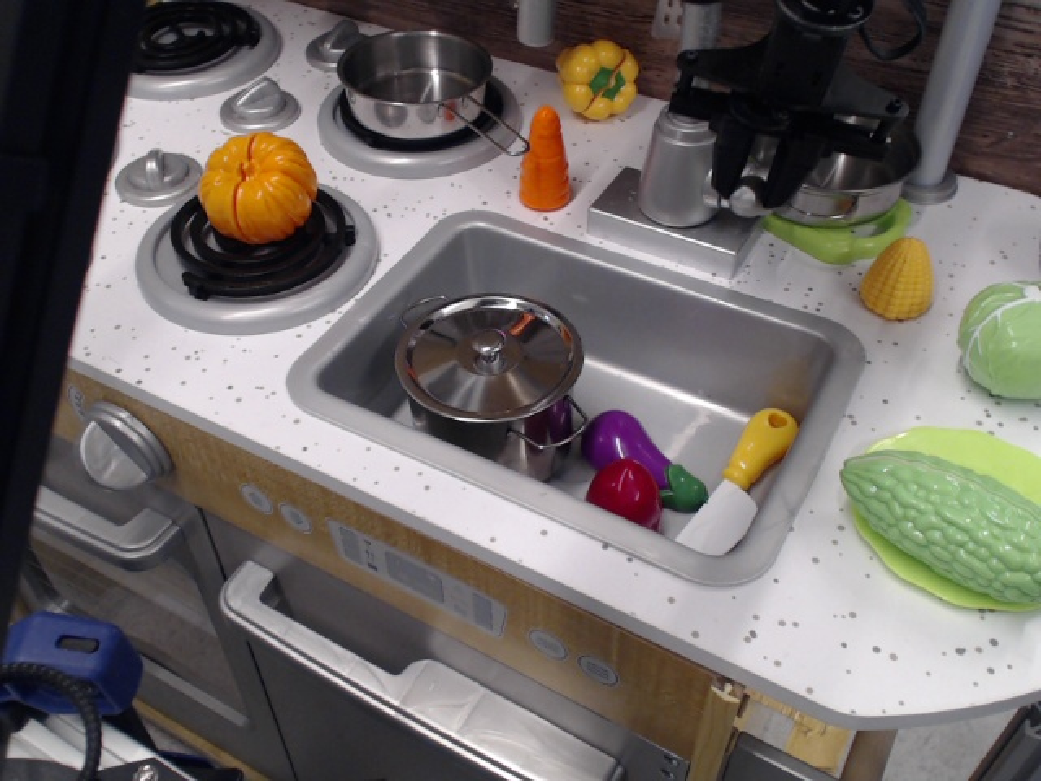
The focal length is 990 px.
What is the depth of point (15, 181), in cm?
14.7
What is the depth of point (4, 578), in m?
0.180
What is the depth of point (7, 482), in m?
0.171
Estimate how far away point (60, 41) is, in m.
0.143
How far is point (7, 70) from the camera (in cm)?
13.9
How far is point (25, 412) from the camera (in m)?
0.167
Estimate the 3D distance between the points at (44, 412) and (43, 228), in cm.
3.4
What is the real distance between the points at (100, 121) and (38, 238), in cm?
2.1
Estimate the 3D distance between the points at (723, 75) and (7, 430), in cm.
35.9
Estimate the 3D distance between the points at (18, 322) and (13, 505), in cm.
3.6
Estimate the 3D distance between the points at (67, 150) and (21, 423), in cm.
4.8
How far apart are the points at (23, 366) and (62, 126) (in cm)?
4.1
